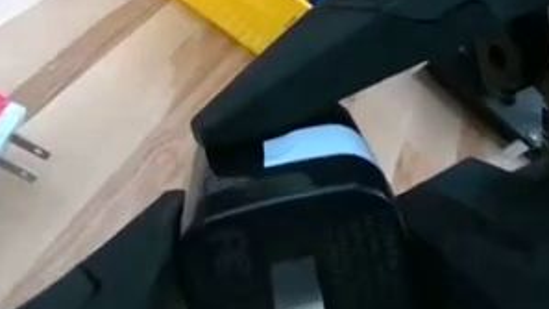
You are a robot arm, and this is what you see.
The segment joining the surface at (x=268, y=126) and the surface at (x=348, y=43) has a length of 0.019 meters.
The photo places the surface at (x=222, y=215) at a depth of 0.081 meters.
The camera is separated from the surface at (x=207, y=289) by 0.083 meters.
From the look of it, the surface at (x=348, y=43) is 0.099 meters from the camera.
